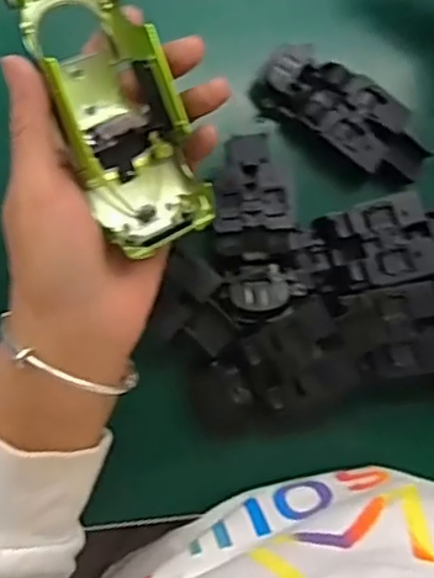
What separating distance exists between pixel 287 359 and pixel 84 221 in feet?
0.45

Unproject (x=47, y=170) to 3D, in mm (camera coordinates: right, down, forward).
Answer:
(-70, -49, 278)

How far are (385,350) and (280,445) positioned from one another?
0.245 ft

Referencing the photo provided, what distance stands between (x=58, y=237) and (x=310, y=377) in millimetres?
155

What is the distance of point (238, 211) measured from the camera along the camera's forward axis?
0.37 meters

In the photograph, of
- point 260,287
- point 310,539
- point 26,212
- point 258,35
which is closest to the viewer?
point 26,212

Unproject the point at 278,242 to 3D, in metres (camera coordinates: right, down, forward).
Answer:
(0.030, -0.026, 0.364)

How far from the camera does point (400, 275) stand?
0.38 m

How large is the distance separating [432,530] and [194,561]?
0.340 ft

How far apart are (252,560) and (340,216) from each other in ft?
0.56

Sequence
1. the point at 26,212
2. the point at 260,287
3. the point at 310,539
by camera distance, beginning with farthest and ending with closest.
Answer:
the point at 260,287
the point at 310,539
the point at 26,212

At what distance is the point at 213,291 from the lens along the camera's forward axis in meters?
0.36

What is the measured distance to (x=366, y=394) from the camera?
0.39 m

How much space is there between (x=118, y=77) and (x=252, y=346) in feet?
0.50

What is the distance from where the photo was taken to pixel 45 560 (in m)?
0.32

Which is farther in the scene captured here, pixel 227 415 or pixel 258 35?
pixel 258 35

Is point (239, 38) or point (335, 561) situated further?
point (239, 38)

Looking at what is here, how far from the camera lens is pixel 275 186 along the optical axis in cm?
37.1

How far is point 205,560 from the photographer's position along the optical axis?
340 mm

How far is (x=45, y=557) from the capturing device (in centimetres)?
31.8

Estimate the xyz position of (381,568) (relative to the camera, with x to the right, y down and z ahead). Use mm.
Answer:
(56, 95, 281)

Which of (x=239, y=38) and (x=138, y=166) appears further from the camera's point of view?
(x=239, y=38)

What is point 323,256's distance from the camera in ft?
1.27
